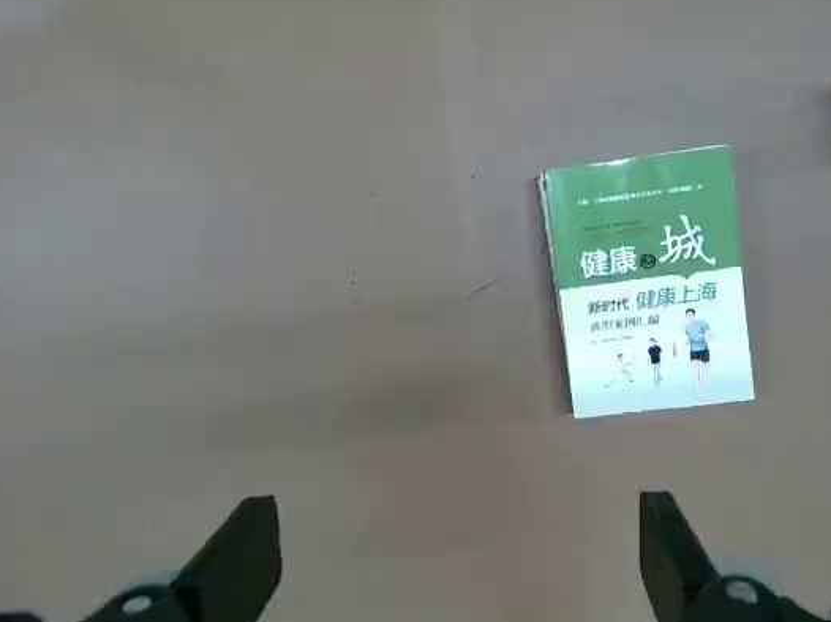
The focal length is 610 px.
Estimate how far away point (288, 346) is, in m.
0.63
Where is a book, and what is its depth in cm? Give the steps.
Position in the image: (642, 231)
Endpoints: (634, 159), (662, 408)
Size in the image = sqrt((662 - 634)**2 + (408 - 159)**2) = 251 px
Real size ~ 23.8 cm
Distance = focal length * real size / size in the image = 610 * 23.8 / 251 = 57.8 cm
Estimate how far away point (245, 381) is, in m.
0.64
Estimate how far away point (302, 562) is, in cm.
65.5
